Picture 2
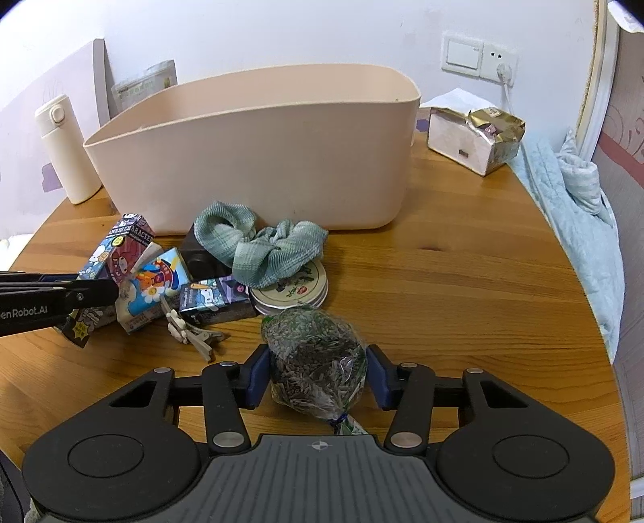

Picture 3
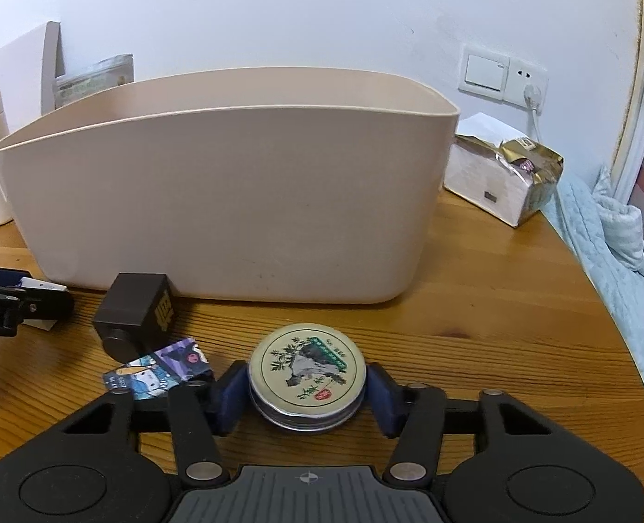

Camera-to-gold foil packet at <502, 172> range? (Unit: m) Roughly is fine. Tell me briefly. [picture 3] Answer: I'd say 0.30 metres.
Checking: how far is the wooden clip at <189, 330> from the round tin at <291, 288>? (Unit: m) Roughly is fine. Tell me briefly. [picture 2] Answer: Best guess: 0.07 metres.
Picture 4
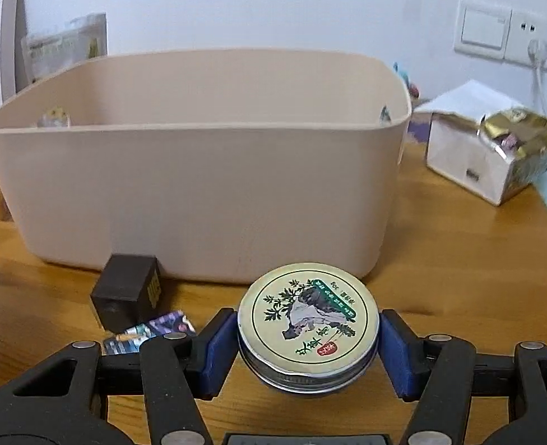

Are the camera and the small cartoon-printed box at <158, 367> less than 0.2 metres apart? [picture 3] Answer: yes
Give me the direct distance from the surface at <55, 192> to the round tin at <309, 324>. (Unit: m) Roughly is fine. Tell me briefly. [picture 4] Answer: ~0.19 metres
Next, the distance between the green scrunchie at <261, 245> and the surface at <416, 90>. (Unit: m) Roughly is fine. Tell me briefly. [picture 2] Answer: I'd say 0.16 metres.
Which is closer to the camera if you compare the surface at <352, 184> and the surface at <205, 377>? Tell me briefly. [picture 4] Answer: The surface at <205, 377> is nearer the lens.
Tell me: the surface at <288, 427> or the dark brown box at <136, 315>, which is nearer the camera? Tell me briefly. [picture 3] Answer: The surface at <288, 427> sits closer.
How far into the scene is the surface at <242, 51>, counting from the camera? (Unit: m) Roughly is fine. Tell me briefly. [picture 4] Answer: 0.37 metres, roughly.
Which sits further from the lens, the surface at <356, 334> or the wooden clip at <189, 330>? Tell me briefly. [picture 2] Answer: The wooden clip at <189, 330>, it's more distant.
